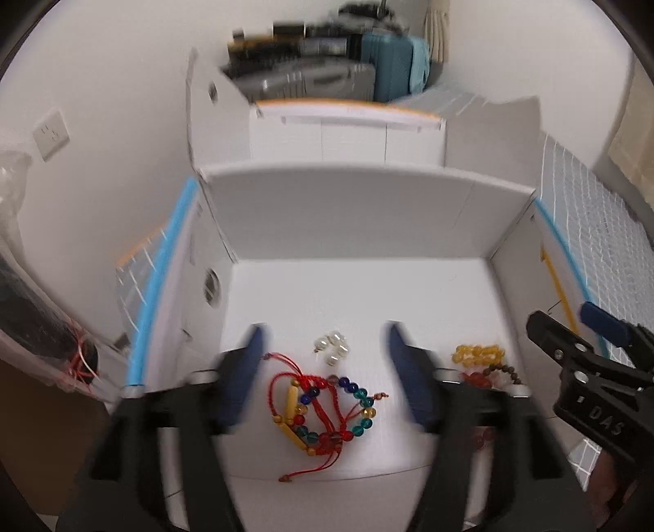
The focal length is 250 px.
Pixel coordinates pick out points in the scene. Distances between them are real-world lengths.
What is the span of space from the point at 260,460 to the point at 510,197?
343mm

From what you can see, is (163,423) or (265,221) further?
(265,221)

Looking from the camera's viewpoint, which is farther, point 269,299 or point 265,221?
point 269,299

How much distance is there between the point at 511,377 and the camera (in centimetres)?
18.2

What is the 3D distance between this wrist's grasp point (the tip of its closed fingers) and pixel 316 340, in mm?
101

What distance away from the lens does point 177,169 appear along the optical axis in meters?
0.599

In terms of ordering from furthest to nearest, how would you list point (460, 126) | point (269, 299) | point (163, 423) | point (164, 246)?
point (460, 126) > point (269, 299) > point (164, 246) > point (163, 423)

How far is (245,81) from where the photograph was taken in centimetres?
41.6

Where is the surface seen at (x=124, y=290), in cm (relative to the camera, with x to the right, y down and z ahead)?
(-28.9, 3.1, 27.5)

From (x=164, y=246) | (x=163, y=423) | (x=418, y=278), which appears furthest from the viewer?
(x=418, y=278)

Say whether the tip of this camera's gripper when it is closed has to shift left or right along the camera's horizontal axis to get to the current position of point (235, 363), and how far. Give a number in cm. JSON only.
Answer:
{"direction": "left", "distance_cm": 3.2}

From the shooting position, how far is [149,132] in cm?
46.0

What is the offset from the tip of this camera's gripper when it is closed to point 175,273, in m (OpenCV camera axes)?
(-0.095, -0.032, 0.009)

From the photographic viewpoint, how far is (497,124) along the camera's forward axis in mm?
239

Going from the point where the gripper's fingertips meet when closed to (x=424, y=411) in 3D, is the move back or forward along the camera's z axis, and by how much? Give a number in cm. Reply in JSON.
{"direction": "back", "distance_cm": 6.4}

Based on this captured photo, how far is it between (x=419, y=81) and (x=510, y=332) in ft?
3.276

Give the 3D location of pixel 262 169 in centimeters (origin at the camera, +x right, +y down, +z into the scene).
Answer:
(-4.8, -7.6, 18.0)

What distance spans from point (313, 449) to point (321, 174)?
0.727 ft

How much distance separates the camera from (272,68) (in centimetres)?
46.1

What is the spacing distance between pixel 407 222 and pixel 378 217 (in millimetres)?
31

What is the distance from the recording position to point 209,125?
19.1 cm

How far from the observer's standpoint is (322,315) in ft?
0.790

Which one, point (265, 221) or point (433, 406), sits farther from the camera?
point (265, 221)

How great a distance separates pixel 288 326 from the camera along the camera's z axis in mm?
233

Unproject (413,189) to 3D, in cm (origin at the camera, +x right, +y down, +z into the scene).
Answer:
(7.7, -6.9, 20.2)

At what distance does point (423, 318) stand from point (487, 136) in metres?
0.271
